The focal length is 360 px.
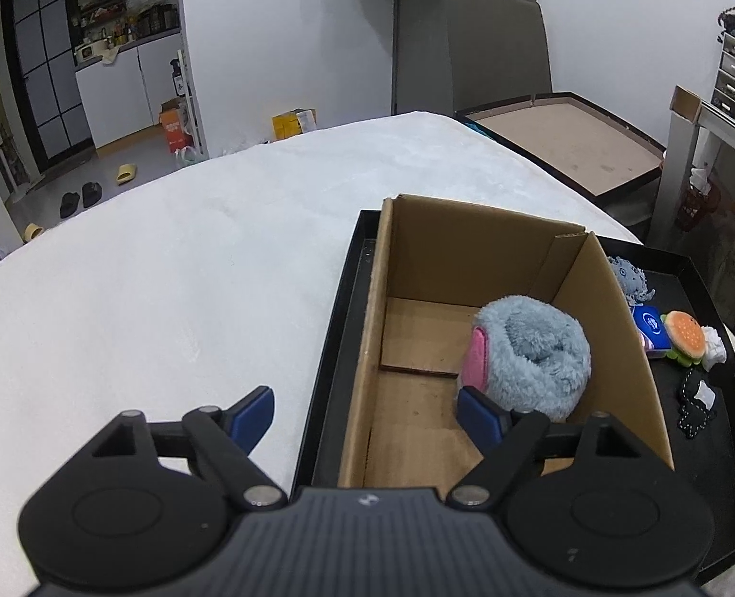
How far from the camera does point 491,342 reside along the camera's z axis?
0.19 meters

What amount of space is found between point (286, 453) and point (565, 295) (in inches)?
9.23

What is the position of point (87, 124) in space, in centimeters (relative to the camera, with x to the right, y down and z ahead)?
(-227.4, -143.7, 195.2)

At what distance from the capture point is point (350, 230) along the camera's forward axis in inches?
15.25

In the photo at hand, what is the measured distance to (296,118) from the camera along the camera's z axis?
1.32 m

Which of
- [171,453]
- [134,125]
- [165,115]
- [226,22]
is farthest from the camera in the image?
[134,125]

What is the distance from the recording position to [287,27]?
1107 mm

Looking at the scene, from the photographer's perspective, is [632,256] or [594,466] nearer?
[594,466]

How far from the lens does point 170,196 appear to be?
465mm

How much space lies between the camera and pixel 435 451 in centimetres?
20.2

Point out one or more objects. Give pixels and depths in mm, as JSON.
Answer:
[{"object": "cardboard box", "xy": [470, 236], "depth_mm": 242}, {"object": "white fluffy cover", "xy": [181, 255], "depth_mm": 368}, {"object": "brown-topped table", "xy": [571, 135], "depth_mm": 607}]

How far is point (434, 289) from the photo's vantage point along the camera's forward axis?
0.28 m

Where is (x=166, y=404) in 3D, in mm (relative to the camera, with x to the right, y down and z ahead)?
(-158, 82, 238)

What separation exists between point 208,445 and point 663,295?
17.43 inches

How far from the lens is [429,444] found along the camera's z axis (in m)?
0.20

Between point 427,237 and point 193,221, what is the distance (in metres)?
0.32

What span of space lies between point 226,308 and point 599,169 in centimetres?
65.1

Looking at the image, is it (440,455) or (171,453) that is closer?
(171,453)
